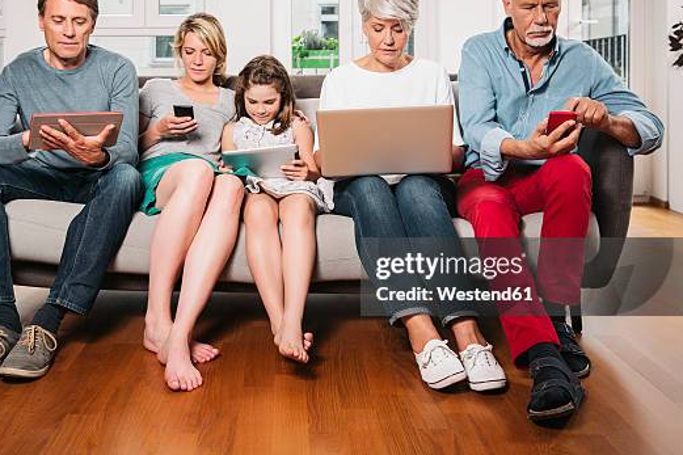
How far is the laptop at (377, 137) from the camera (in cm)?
223.6
